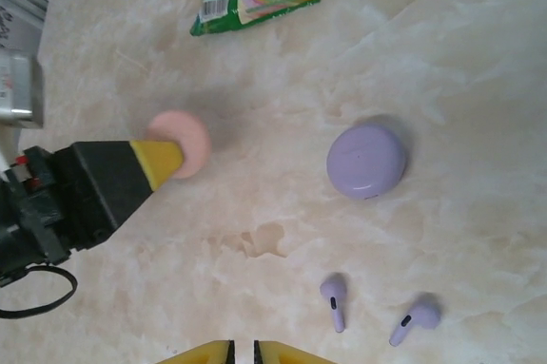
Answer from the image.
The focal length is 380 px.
Reply with right or left: which side of the round lilac charging case seen at [366, 159] is the green snack packet on in the image? -> Left
As seen in the frame, should the green snack packet be carried up or down to reach the round lilac charging case seen at [366, 159]? -> Down
